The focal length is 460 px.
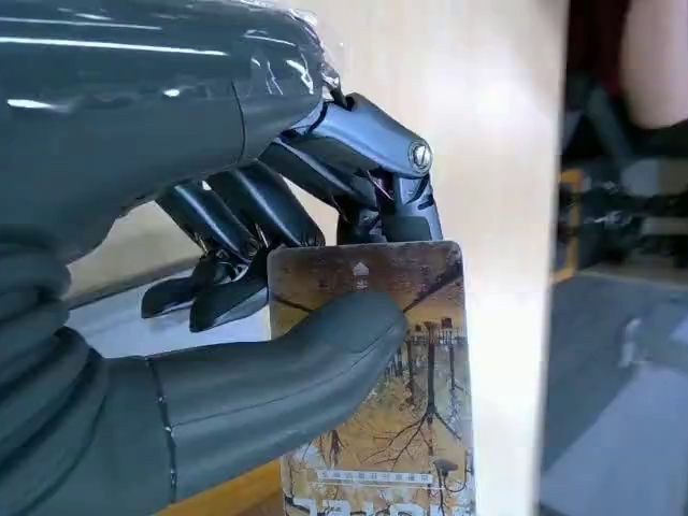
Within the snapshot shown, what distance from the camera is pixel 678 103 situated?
50.4 cm

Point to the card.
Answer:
[392, 376]

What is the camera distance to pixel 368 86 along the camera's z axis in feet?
1.042

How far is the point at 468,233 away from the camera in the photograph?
0.415 m

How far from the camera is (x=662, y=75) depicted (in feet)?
1.583
